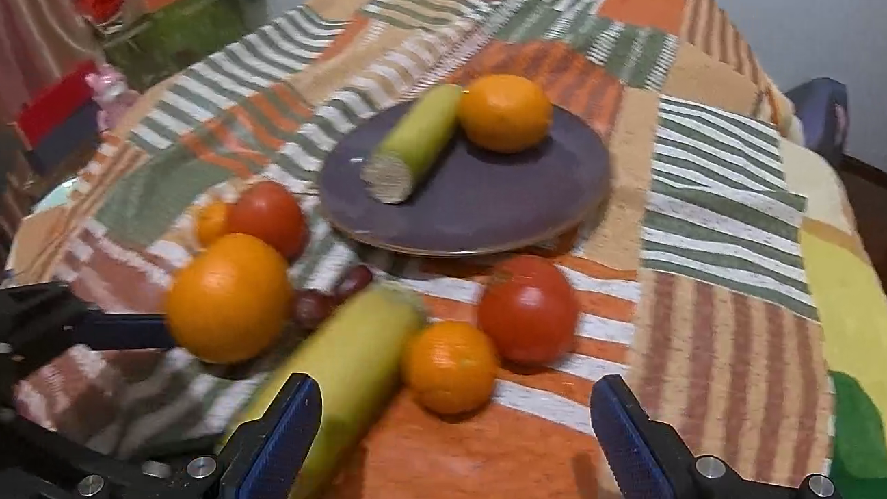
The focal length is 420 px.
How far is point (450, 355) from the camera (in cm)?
15.9
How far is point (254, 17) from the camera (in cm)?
135.3
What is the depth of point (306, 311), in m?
0.188
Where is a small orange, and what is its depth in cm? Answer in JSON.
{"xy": [450, 366], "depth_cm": 15.8}
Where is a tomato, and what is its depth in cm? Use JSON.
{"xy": [528, 311], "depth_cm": 16.4}
